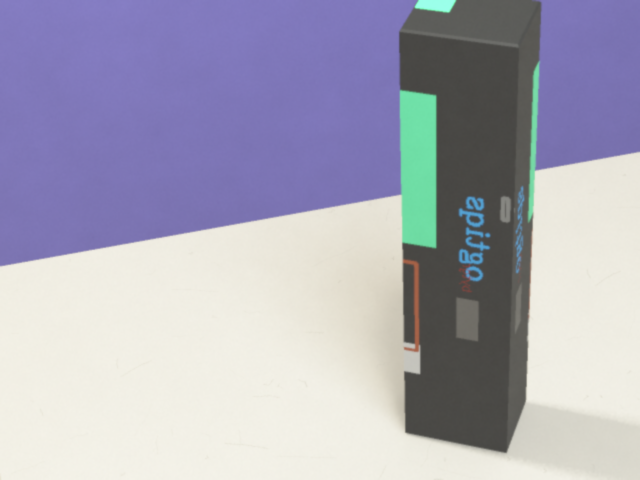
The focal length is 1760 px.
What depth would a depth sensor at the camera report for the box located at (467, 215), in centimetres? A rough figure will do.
65 cm.
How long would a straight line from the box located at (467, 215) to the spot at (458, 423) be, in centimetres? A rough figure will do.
10 cm.
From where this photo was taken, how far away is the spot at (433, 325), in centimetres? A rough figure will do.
69 cm.
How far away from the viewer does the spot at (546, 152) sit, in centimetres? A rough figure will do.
124 cm.
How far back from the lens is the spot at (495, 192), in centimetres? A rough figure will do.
64 cm.
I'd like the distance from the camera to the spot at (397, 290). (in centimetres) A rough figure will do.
81 cm.
